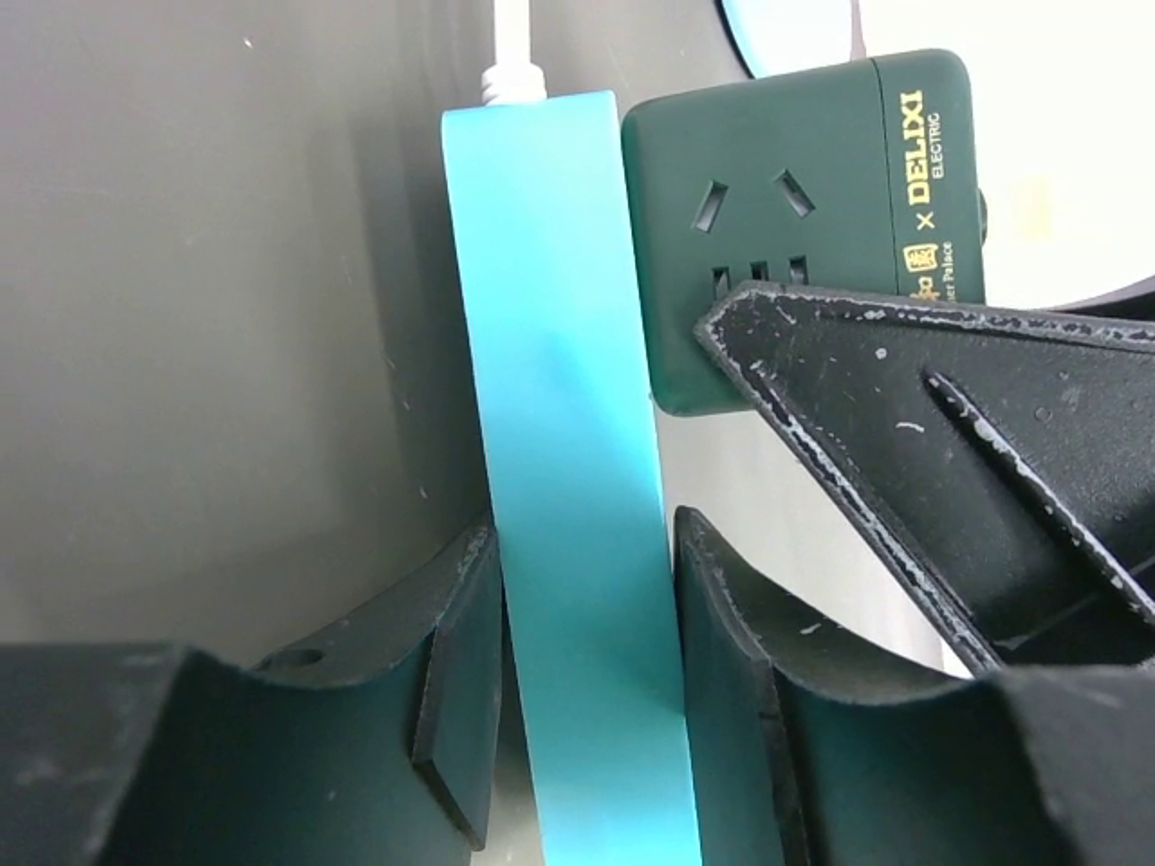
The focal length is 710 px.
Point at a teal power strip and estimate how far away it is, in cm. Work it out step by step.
Position in the image: (535, 170)
Edge pixels: (493, 497), (659, 477)
Size in the image = √((659 − 493)² + (497 − 477)²) = 167 px
Real size ≈ 2.9 cm
Depth = focal length × real size / size in the image = 710 × 2.9 / 167 = 12.3 cm
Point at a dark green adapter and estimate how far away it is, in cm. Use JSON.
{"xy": [827, 175], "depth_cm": 12.2}
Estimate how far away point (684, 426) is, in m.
0.222
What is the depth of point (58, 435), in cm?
8.9
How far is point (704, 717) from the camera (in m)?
0.102
